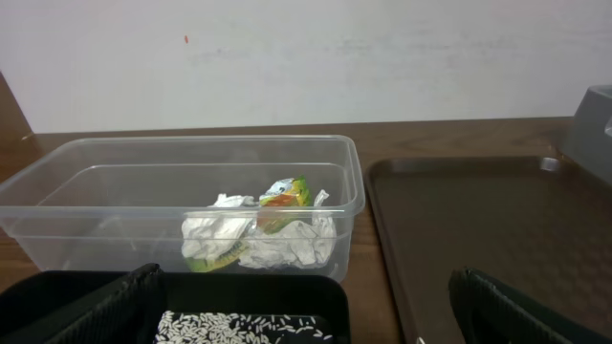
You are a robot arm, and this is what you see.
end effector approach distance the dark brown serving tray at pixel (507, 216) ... 0.232 metres
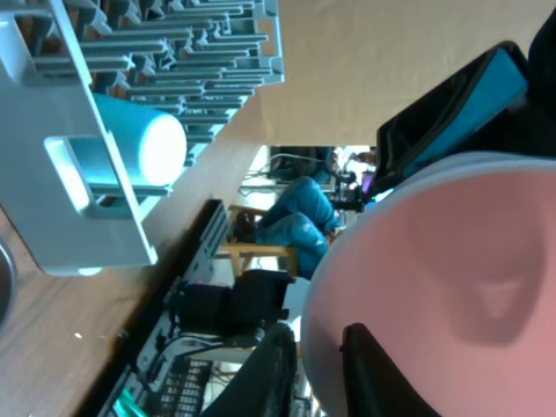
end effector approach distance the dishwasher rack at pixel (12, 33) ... 0.158 metres
